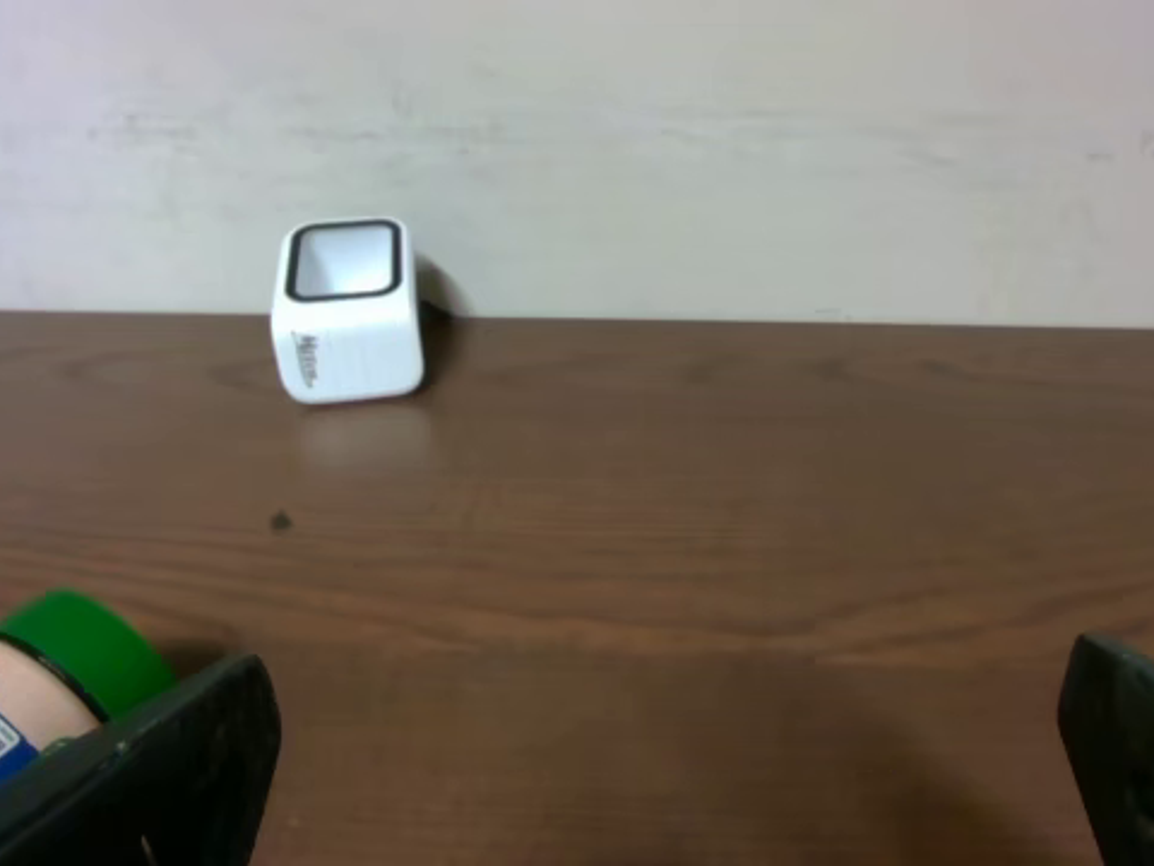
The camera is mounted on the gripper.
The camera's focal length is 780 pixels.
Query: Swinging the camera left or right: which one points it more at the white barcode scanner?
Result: left
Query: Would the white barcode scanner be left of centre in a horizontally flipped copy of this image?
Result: no
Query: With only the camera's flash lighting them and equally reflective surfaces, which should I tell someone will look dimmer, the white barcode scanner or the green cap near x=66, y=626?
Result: the white barcode scanner
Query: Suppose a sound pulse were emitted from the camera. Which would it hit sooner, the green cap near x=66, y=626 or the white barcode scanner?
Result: the green cap
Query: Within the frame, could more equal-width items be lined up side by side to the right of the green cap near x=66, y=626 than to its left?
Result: yes
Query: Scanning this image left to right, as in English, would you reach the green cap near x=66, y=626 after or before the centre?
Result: before
